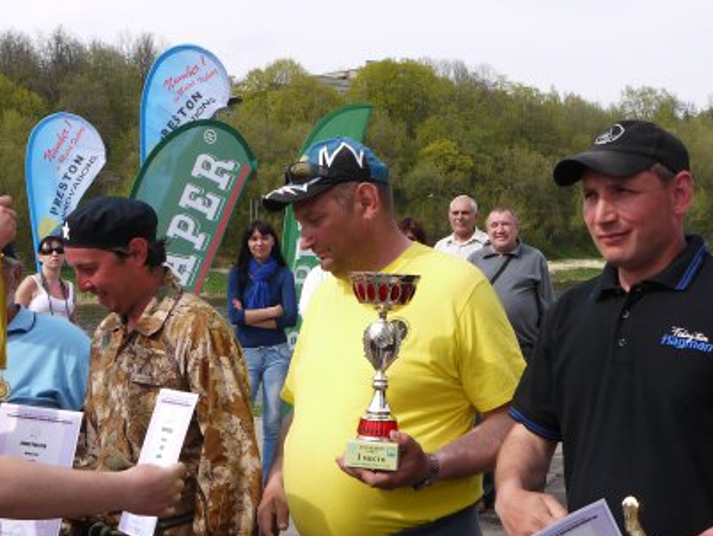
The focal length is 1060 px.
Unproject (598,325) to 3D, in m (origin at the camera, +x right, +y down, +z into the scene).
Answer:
(0.57, 0.14, 2.54)

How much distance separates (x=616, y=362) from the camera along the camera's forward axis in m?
2.46

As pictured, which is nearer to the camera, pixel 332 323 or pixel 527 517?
pixel 527 517

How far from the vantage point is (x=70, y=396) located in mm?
3526

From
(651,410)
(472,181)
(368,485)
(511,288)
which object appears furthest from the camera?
(472,181)

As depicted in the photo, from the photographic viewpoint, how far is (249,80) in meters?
72.8

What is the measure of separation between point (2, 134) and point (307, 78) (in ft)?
83.0

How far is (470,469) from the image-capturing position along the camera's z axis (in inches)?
110

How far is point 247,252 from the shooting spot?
9399mm

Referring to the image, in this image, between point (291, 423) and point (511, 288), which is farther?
point (511, 288)

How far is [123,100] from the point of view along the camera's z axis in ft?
193

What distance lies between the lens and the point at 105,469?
10.3 feet

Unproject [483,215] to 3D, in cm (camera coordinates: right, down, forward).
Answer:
(716, -293, 6067)

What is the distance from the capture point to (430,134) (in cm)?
6875

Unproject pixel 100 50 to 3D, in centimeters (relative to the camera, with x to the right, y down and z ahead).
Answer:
(-1561, -1319, 6450)

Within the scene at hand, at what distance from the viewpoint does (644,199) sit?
8.08 feet

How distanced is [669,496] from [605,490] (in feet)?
0.50

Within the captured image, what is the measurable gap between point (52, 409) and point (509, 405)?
1.39 m

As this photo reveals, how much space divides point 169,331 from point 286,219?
791 cm

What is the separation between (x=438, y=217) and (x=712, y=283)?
56.9 m

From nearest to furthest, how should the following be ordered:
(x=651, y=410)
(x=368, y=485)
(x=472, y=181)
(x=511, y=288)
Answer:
1. (x=651, y=410)
2. (x=368, y=485)
3. (x=511, y=288)
4. (x=472, y=181)

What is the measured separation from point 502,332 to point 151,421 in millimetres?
997

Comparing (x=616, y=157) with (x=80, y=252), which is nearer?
(x=616, y=157)
